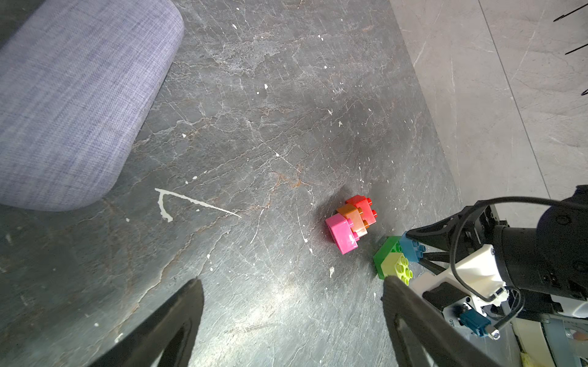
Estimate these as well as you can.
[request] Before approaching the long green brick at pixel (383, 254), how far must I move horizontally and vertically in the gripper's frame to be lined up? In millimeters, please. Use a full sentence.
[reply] The in-plane displacement from the gripper axis to the long green brick at pixel (383, 254) amounts to 129mm right and 137mm down.
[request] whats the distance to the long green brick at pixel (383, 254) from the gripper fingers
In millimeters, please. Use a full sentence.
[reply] Measured from the fingertips, the long green brick at pixel (383, 254) is 241mm away.
